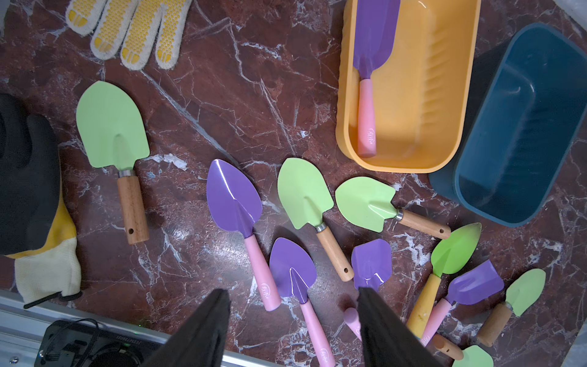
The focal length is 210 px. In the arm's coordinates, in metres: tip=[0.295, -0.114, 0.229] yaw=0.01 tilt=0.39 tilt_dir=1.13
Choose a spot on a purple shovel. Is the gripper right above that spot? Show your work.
Purple shovel: pixel (235, 205)
Spot straight below the gripper: (266, 200)
Offset right in the picture ≈ -0.045 m
Offset up in the picture ≈ -0.005 m
Picture right, in the arm's axes = (cos(yaw), sin(yaw)) = (cos(0.01), sin(0.01)) = (1.000, 0.010)
Picture up, in the arm's axes = (-sin(yaw), cos(yaw)) = (-0.010, 1.000)
Move = offset right · picture right + offset up · picture up = -0.045 · (1.000, 0.010) + (-0.005) · (-0.010, 1.000) = (-0.045, -0.005) m
Goal = tip + move = (0.295, -0.114) + (-0.045, -0.005) = (0.250, -0.119) m
Distance to move = √((-0.045)² + (-0.005)²) = 0.045 m
Lined up (within 0.02 m)? 0.045 ≥ 0.02, so no
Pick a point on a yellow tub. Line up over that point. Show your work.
Yellow tub: pixel (420, 83)
Spot straight below the gripper: (266, 200)
Offset right in the picture ≈ 0.239 m
Offset up in the picture ≈ 0.165 m
Picture right, in the arm's axes = (cos(yaw), sin(yaw)) = (cos(0.01), sin(0.01)) = (1.000, 0.010)
Picture up, in the arm's axes = (-sin(yaw), cos(yaw)) = (-0.010, 1.000)
Move = offset right · picture right + offset up · picture up = 0.239 · (1.000, 0.010) + 0.165 · (-0.010, 1.000) = (0.237, 0.167) m
Goal = tip + move = (0.295, -0.114) + (0.237, 0.167) = (0.532, 0.053) m
Distance to move = √(0.237² + 0.167²) = 0.290 m
Lined up before the move (within 0.02 m)? 0.290 ≥ 0.02, so no
